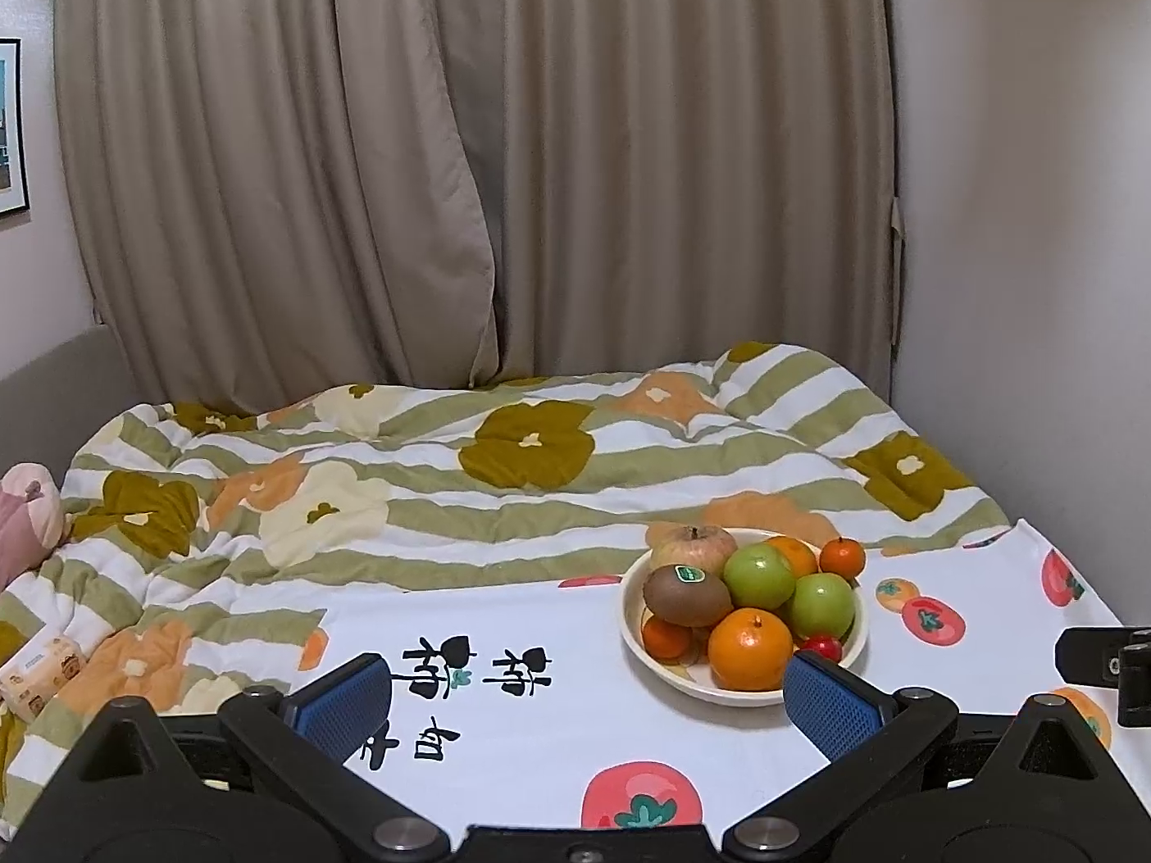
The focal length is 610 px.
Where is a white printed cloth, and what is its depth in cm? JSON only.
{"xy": [514, 738], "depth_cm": 40.7}
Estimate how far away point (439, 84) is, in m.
1.018
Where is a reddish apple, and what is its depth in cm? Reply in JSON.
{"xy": [692, 542], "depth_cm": 47.1}
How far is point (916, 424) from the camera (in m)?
1.407
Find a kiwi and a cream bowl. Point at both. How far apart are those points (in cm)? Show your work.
Kiwi: at (688, 596), depth ≈ 41.8 cm
Cream bowl: at (634, 641), depth ≈ 44.3 cm
Difference in the image plane ≈ 5.0 cm
Depth difference = 44.3 - 41.8 = 2.5 cm
Distance = √(difference in the image plane² + depth difference²) = √(5.0² + 2.5²) = 5.6 cm
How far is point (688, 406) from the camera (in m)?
1.254
